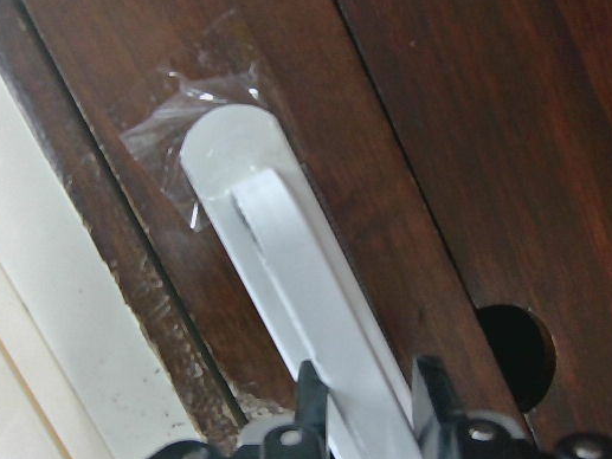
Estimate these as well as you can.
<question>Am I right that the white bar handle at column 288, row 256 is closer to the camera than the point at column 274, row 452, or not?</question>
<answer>no</answer>
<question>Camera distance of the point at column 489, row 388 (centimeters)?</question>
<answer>Roughly 17.1 cm from the viewpoint.</answer>
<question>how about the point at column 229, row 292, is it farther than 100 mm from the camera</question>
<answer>yes</answer>
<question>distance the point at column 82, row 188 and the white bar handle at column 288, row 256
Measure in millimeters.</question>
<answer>Straight line: 64 mm.</answer>
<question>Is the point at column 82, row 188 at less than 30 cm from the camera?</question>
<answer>yes</answer>
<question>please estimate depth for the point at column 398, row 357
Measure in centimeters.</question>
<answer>Roughly 16.8 cm from the viewpoint.</answer>
